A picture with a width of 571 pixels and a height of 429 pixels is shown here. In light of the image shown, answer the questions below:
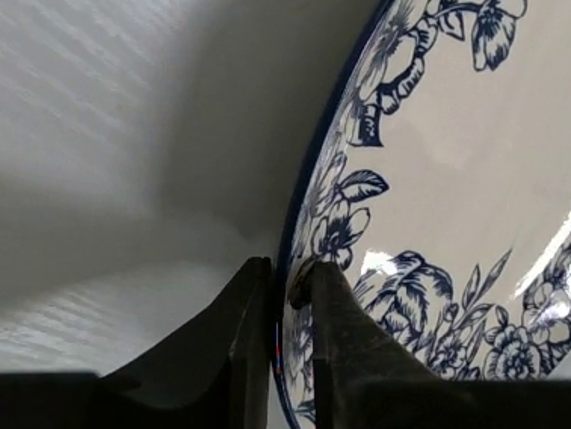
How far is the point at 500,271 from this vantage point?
21.5 cm

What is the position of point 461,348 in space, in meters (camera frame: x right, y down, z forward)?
(0.065, 0.049, 0.214)

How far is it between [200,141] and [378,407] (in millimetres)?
101

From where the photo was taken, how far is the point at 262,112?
5.25 inches

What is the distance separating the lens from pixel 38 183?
0.368ft

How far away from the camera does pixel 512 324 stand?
0.756 feet

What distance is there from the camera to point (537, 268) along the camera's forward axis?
0.228 metres

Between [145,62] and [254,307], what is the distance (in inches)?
2.00

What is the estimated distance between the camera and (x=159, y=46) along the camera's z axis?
113 millimetres

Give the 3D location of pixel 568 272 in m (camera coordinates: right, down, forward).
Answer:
(0.117, 0.024, 0.238)

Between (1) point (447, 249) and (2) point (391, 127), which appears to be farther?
(1) point (447, 249)

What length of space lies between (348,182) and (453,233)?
5.8 centimetres

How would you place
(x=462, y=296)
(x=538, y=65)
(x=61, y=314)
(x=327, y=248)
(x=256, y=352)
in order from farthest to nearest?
(x=462, y=296)
(x=538, y=65)
(x=327, y=248)
(x=61, y=314)
(x=256, y=352)

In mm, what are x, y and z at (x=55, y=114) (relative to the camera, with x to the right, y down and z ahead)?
(-42, -18, 108)

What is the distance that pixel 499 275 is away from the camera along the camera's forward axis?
0.707ft

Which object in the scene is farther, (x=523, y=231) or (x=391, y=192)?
(x=523, y=231)

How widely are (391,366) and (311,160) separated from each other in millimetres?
61

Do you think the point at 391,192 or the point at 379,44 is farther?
the point at 391,192

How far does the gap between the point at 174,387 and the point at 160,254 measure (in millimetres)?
65

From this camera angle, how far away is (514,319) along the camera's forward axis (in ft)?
0.755

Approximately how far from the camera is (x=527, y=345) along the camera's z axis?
0.239 m

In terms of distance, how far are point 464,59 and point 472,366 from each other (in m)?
0.124

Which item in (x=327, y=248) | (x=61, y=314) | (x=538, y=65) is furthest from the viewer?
(x=538, y=65)
